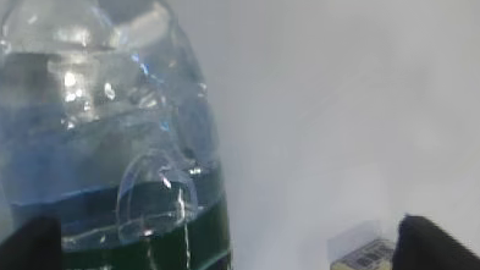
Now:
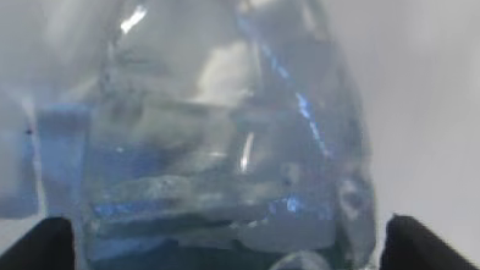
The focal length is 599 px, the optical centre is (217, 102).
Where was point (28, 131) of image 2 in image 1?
out of view
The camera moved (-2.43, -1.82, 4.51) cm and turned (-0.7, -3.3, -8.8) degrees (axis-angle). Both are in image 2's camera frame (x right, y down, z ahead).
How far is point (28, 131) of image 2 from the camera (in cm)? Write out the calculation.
In image 1: out of view, so can't triangulate
Depth by eye ≈ 13.3 cm
